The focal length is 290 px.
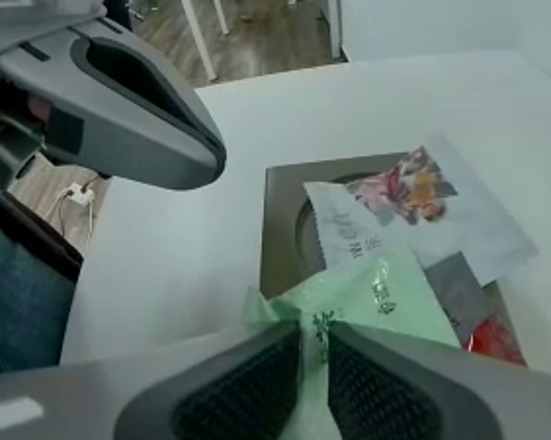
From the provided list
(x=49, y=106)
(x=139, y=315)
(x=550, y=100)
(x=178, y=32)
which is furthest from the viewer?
(x=178, y=32)

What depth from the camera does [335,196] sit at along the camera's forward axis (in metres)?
0.16

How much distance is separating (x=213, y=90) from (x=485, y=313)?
1.338 ft

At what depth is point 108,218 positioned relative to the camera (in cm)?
29.4

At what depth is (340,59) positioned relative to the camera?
6.042ft

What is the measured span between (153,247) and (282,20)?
2984mm

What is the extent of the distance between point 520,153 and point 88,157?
352mm

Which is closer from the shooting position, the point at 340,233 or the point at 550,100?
the point at 340,233

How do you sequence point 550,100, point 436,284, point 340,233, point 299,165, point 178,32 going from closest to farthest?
point 436,284
point 340,233
point 299,165
point 550,100
point 178,32

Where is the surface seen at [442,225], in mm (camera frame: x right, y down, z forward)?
(85, 5, 137)

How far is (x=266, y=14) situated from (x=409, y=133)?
3164 mm

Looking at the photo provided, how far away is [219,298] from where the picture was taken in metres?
0.23

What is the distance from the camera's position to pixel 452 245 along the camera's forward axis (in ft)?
0.43

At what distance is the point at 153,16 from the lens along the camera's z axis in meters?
3.51

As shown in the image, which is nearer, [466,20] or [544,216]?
[544,216]

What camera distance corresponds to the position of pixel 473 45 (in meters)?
0.45

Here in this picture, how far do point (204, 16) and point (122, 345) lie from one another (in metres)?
3.79

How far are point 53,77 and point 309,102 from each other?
290mm

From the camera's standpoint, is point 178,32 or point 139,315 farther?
point 178,32

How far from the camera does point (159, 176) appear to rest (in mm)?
129

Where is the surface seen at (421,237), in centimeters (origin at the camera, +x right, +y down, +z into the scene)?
(7.2, 1.0, 13.6)

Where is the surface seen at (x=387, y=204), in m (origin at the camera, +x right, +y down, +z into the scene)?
(0.060, -0.007, 0.150)

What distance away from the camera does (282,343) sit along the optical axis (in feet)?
0.33
